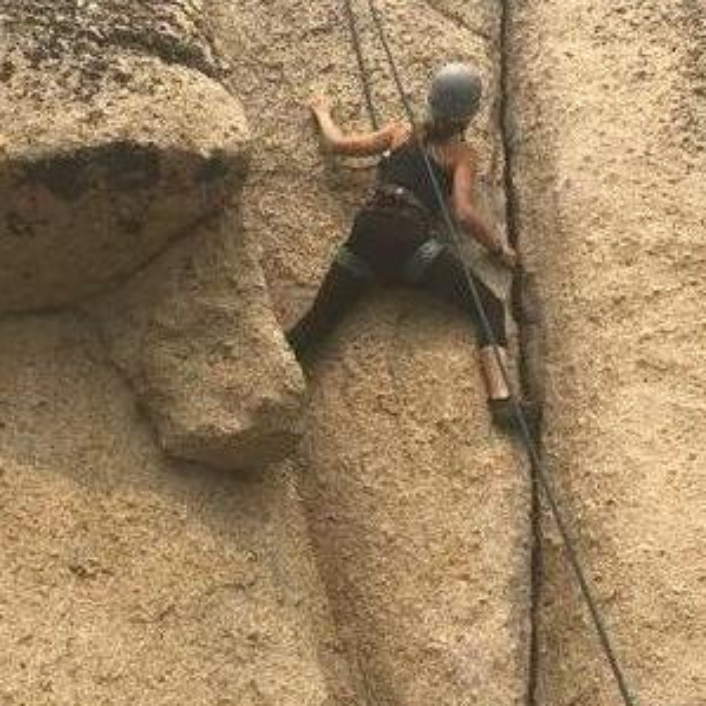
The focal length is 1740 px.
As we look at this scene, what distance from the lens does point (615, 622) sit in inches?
269

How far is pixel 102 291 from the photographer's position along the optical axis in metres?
7.06

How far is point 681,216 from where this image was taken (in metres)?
7.86

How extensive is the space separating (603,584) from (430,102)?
237cm

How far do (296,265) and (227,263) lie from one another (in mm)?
801

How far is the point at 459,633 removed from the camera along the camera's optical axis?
6.80 metres

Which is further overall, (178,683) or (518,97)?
(518,97)

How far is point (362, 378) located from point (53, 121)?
1766 millimetres

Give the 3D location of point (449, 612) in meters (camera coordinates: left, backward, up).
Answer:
(-0.38, -6.85, -1.03)

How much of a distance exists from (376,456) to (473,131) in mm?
1900

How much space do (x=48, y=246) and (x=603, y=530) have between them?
97.2 inches

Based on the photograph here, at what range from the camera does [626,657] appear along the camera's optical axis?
674cm

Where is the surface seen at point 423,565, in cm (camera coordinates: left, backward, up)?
(-29, -699, -86)

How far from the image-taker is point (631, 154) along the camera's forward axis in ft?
26.5

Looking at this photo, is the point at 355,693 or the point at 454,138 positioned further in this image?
the point at 454,138

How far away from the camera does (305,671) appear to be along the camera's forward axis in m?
6.50

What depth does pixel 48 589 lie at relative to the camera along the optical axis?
616cm

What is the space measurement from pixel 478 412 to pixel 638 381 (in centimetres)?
70

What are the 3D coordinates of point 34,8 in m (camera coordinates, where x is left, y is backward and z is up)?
(1.22, -6.87, 1.32)

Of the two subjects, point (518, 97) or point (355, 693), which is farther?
point (518, 97)

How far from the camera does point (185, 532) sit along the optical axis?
261 inches
